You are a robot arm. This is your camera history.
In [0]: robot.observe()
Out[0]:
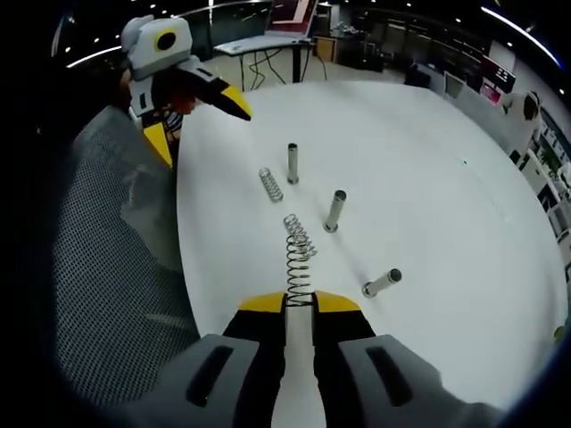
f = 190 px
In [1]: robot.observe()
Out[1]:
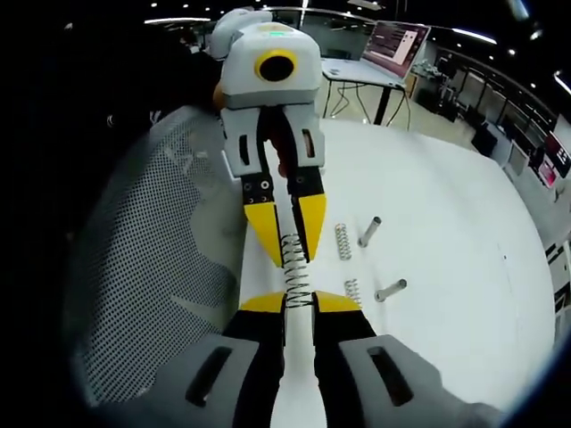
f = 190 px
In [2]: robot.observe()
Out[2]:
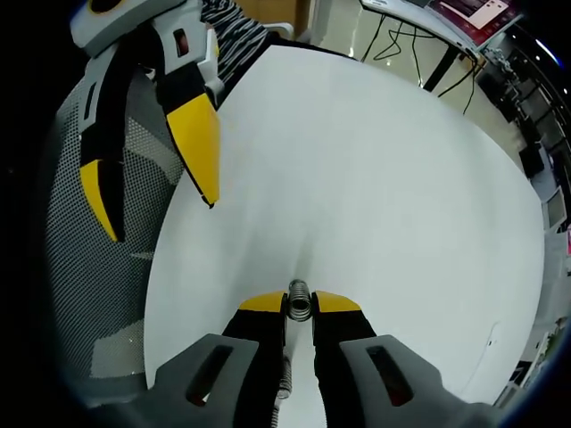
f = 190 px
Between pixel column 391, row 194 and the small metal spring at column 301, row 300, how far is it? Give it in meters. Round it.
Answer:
~0.16 meters
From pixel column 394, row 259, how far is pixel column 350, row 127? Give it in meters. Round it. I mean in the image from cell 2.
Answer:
~0.17 meters
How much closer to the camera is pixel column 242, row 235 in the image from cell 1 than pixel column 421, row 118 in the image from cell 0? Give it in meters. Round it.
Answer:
0.13 meters
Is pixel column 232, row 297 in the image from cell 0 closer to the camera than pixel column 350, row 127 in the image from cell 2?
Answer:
yes
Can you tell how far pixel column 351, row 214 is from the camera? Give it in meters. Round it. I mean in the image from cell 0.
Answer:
~0.23 meters
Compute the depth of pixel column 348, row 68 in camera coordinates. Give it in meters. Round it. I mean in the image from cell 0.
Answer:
~3.59 meters
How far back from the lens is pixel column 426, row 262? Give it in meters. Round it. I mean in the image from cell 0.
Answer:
~0.18 meters
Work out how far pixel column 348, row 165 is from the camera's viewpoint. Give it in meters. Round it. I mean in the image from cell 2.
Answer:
~0.20 meters
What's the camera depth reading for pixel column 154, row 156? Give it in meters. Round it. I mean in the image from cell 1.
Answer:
~0.16 meters
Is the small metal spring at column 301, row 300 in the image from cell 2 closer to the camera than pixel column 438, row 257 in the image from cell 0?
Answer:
yes
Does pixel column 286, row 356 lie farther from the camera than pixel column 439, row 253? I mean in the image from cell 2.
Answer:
no
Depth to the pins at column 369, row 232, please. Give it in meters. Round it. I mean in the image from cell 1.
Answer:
~0.23 meters
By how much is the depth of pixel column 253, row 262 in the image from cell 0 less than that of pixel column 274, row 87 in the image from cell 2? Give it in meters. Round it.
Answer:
0.04 meters
